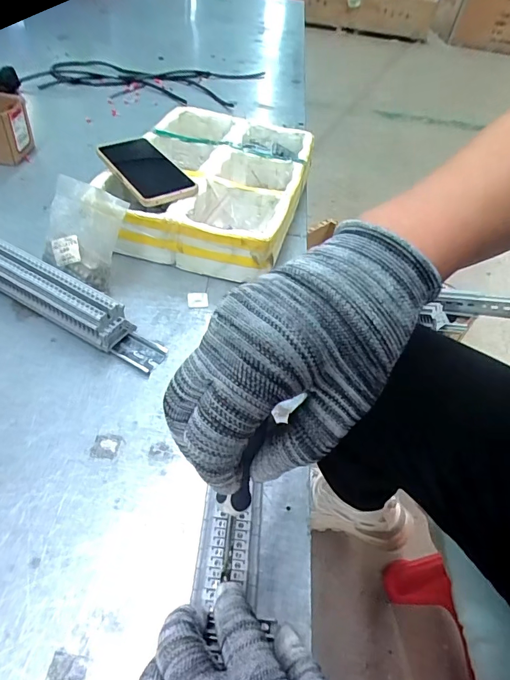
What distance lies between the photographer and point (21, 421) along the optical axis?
387 millimetres

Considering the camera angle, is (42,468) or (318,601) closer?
(42,468)

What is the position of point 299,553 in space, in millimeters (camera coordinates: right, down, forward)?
(36, 170, 335)

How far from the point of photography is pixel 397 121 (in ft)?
6.902

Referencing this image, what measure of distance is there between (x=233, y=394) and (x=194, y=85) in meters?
1.074

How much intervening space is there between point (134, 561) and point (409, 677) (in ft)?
1.861

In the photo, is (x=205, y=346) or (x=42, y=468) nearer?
(x=205, y=346)

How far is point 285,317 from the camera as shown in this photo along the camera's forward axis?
0.534 feet

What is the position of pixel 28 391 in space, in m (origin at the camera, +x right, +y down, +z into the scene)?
(-0.220, 0.050, 0.409)

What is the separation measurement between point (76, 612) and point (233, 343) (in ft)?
0.844

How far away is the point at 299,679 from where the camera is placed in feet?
0.737

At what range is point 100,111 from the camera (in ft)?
2.862

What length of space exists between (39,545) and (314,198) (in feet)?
4.733

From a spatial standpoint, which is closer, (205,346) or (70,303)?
(205,346)

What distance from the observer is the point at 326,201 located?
1550 millimetres

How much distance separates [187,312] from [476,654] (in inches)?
17.84

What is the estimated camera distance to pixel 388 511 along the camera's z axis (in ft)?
2.181

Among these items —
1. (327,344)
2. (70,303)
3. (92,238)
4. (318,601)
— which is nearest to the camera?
(327,344)

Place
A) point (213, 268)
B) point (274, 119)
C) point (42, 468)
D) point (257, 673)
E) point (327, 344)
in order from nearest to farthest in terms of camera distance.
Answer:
point (327, 344) < point (257, 673) < point (42, 468) < point (213, 268) < point (274, 119)

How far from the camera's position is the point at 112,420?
0.398 meters

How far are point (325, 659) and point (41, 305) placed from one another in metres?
0.646

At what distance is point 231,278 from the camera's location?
54.0cm

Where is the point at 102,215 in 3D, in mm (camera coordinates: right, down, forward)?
(-170, -138, 468)
